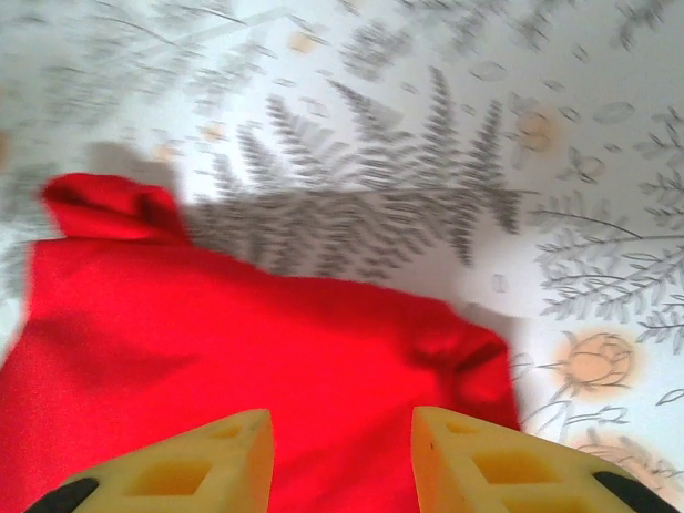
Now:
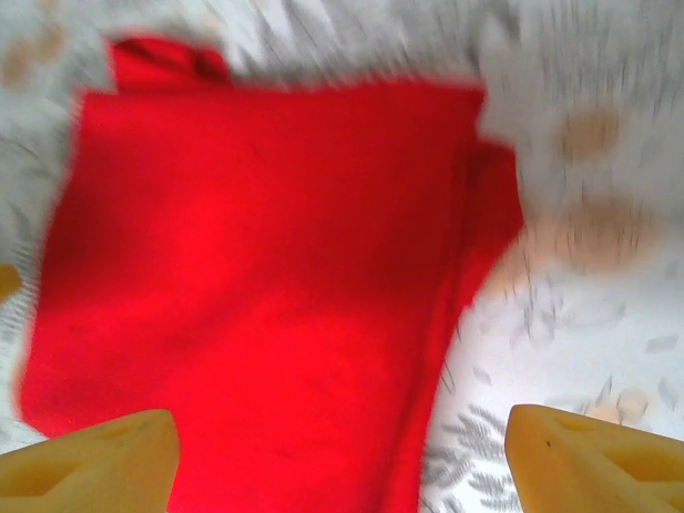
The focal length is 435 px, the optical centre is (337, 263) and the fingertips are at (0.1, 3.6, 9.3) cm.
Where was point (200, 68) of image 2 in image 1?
[145, 211]
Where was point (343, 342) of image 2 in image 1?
out of view
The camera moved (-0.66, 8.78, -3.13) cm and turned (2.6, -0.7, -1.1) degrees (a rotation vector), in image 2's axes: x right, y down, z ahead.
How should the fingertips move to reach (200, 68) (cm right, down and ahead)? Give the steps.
Same point in image 1: (145, 211)
Lens distortion: small
Corrected for the turn = (145, 211) rotated by (-2.6, 0.7, 1.1) degrees = (153, 228)
Shift in y = 228 − 68 = 160 px
Pixels from centre = 228 − 263 = -35 px
Depth = (focal length × move down − pixels from centre × move ahead) / shift = (435 × 8.78 − (-35) × (-3.13)) / 160 = (3819.3 − 109.55) / 160 = 3709.75 / 160 = 23.2 cm
Right of the camera = (x − centre x) × depth / focal length = (200 − 337) × 23.2 / 435 = -7.3 cm
Down from the camera = (y − centre y) × depth / focal length = (68 − 263) × 23.2 / 435 = -10.4 cm
From the fingertips = (right, down, depth) − fingertips = (-7.3, -10.4, 23.2) − (0.1, 3.6, 9.3) = (-7.4, -14.0, 13.9) cm
Would closing now pinch that exact spot? no
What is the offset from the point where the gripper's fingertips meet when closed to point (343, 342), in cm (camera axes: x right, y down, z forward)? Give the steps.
Same point in image 1: out of view, so can't triangulate
Depth by eye ≈ 17.3 cm
Right of the camera = (x − centre x) × depth / focal length = (343 − 337) × 17.3 / 435 = 0.2 cm
Down from the camera = (y − centre y) × depth / focal length = (342 − 263) × 17.3 / 435 = 3.1 cm
From the fingertips = (right, down, depth) − fingertips = (0.2, 3.1, 17.3) − (0.1, 3.6, 9.3) = (0.1, -0.5, 8.0) cm
Would closing now pinch that exact spot? no
